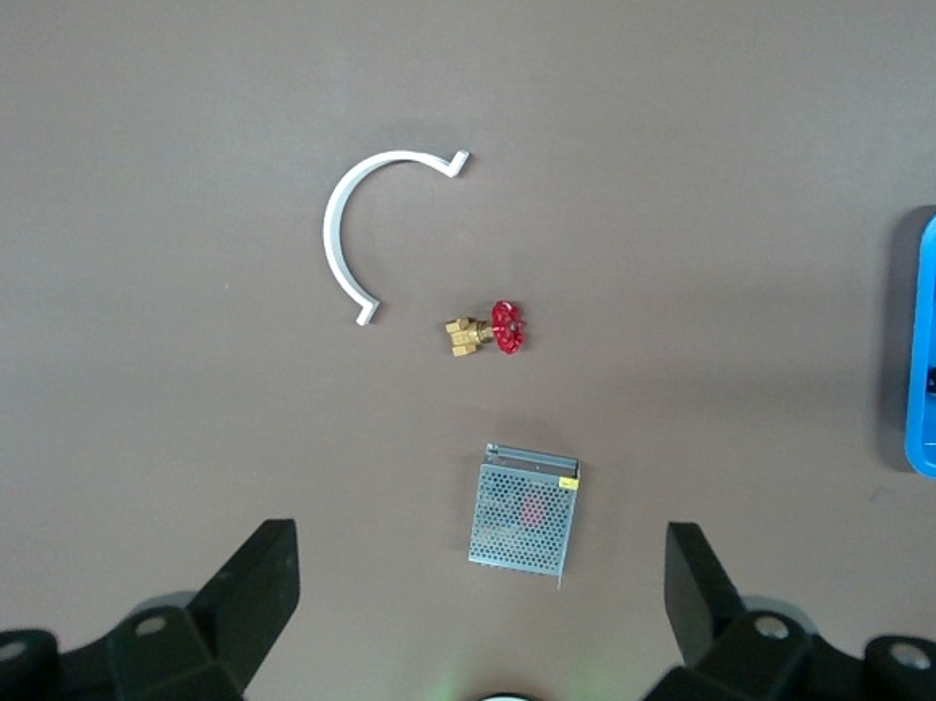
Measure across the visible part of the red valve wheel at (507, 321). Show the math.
Actual size ~ 4.9 cm
Opposite edges: (507, 302), (507, 353)
Size in the image = 353 - 302 = 51 px
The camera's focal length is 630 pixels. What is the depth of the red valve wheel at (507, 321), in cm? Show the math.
Distance from the camera = focal length * actual size / size in the image = 630 * 4.9 / 51 = 60.5 cm
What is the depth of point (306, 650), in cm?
72.5
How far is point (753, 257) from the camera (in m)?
0.605
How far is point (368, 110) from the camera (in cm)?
61.2
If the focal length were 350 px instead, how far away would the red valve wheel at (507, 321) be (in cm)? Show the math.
Distance from the camera = focal length * actual size / size in the image = 350 * 4.9 / 51 = 33.6 cm
